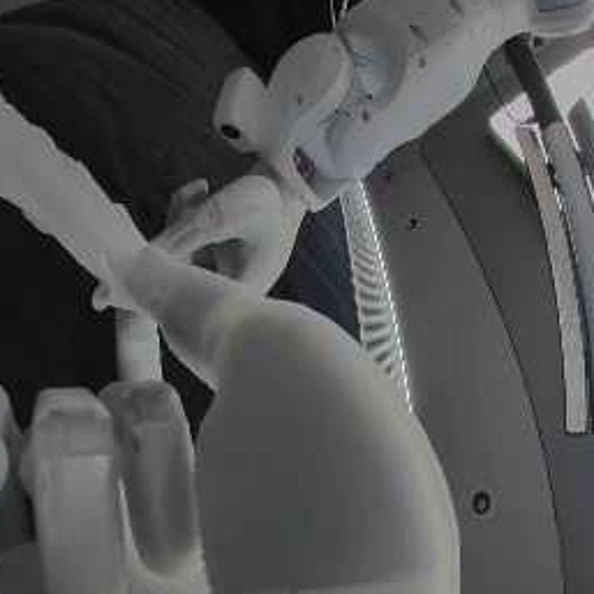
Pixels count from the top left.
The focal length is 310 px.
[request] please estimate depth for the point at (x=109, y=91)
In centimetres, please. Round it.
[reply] 78 centimeters.
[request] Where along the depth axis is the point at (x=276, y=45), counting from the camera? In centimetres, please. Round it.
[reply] 226 centimeters.
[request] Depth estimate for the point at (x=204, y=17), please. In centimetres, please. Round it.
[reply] 185 centimeters.
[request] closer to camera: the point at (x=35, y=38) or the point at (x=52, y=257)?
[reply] The point at (x=52, y=257).
